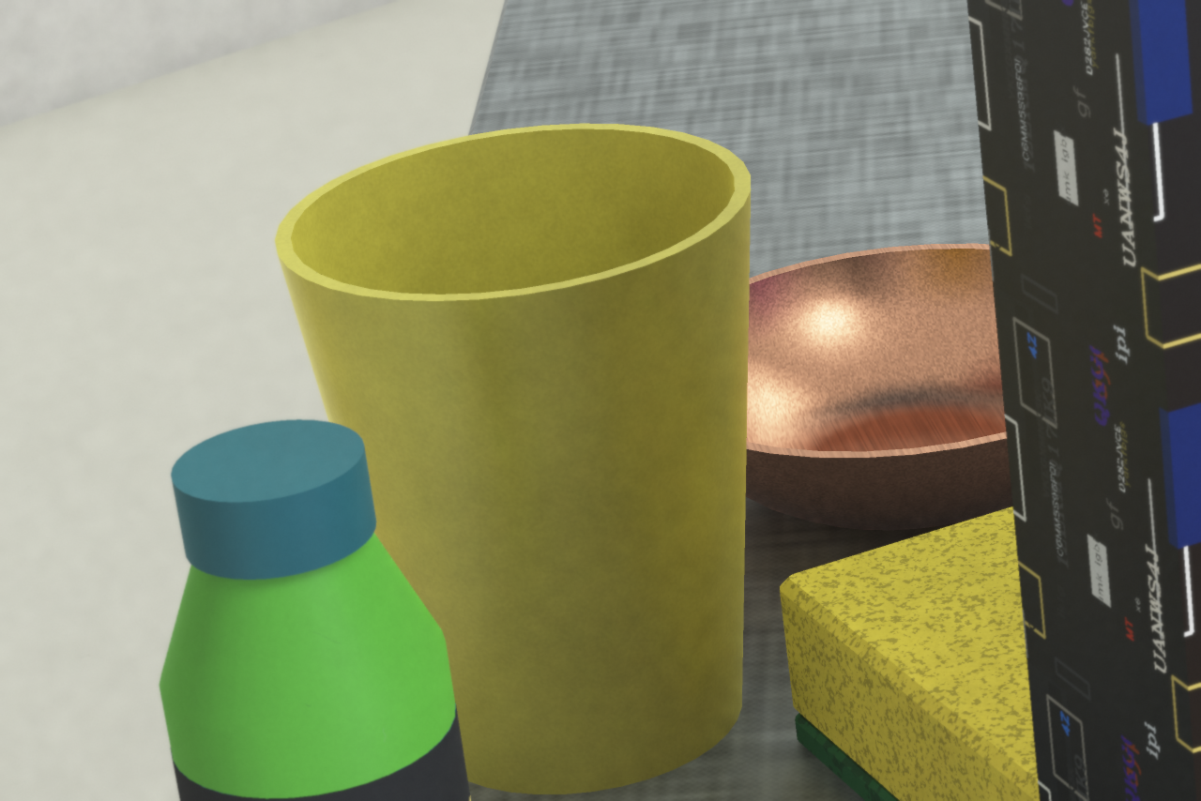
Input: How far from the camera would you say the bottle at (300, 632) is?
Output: 60.0 cm
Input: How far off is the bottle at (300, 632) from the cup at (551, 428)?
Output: 10.8 cm
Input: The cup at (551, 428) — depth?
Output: 69.7 cm
